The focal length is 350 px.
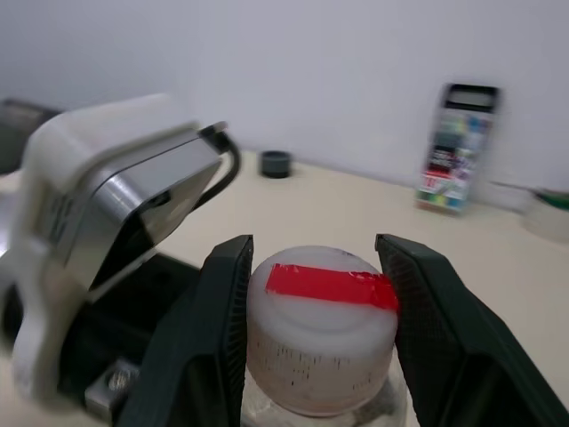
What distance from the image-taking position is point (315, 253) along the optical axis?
93 millimetres

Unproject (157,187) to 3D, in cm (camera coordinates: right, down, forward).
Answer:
(-3.2, -0.7, 9.1)

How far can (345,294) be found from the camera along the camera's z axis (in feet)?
0.27

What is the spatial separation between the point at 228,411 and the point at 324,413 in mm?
28

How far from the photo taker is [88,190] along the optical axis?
85 mm

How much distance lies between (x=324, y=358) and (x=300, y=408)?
0.02 metres

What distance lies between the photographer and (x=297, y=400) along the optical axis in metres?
0.08

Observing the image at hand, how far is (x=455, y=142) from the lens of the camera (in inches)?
21.51

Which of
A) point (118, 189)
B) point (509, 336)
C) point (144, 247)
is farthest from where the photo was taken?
point (144, 247)

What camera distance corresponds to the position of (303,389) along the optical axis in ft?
0.26

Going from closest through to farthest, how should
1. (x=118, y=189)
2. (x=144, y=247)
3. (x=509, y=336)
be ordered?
(x=509, y=336) → (x=118, y=189) → (x=144, y=247)

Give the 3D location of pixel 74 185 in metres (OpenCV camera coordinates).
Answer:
(-0.051, -0.007, 0.085)

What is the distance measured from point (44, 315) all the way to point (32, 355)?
1.4cm

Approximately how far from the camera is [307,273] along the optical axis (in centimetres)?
8.5

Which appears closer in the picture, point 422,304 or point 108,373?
point 422,304

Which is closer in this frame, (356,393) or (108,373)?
(356,393)

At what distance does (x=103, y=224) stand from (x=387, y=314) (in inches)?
2.84

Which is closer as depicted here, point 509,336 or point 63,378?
point 509,336

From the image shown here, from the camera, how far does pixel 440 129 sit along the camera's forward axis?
55.9cm

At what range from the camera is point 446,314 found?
0.209ft

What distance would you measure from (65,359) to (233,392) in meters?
0.08

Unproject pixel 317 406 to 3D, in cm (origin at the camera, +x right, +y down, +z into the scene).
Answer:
(0.9, 4.4, 8.0)
